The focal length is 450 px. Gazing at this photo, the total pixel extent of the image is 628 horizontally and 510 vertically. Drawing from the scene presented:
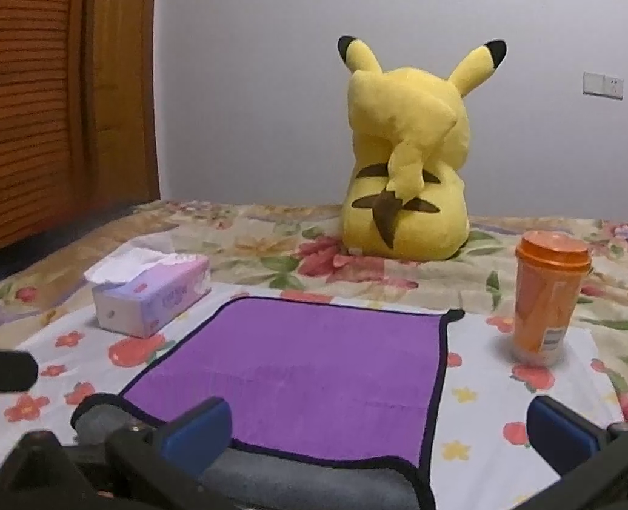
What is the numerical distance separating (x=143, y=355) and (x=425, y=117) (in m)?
0.559

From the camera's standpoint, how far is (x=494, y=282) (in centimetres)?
69.6

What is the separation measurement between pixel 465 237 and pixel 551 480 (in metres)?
0.613

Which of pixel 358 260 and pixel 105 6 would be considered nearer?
pixel 358 260

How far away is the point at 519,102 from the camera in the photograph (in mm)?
1538

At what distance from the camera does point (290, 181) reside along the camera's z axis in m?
1.952

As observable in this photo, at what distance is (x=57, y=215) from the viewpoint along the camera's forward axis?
3.161 feet

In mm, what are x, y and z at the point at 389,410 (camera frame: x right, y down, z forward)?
(65, 138, 377)

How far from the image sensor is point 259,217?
1.110 metres

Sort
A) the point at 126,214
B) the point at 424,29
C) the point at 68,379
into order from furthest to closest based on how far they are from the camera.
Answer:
the point at 424,29, the point at 126,214, the point at 68,379

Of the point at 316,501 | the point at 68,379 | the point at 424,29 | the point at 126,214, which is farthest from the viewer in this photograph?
the point at 424,29

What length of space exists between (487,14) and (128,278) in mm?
1606

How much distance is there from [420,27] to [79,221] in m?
1.394

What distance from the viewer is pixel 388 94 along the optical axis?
0.726 metres

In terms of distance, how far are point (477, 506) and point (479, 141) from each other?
1.603 meters

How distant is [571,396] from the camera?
0.374 meters

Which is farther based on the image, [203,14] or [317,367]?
[203,14]

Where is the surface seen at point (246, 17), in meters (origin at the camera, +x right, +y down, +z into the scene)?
(-0.329, -1.048, 1.774)

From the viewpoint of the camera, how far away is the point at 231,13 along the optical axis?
5.868 ft

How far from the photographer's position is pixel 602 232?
887 mm

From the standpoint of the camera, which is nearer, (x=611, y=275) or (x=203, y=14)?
(x=611, y=275)

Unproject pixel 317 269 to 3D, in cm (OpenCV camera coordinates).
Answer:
(0.6, 2.4, 77.7)

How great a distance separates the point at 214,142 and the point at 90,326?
158.9 cm
